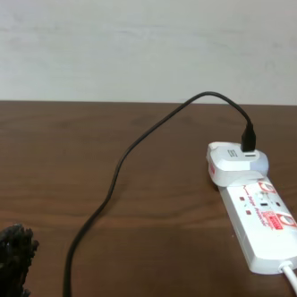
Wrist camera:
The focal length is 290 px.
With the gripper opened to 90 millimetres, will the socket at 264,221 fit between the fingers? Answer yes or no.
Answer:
Yes
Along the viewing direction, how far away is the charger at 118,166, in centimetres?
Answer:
Its depth is about 39.6 centimetres.
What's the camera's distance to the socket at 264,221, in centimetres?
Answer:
Roughly 29.8 centimetres.
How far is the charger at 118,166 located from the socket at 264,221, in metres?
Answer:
My estimate is 0.199 metres.
